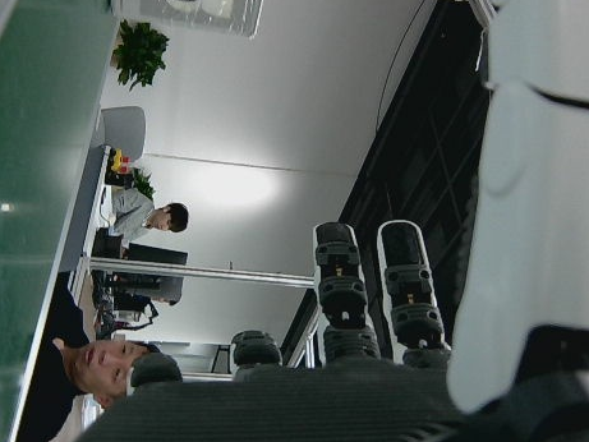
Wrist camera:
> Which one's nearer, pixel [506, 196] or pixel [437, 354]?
pixel [506, 196]
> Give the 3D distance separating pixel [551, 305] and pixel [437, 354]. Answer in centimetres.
11.3
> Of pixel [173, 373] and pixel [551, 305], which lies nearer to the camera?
pixel [551, 305]
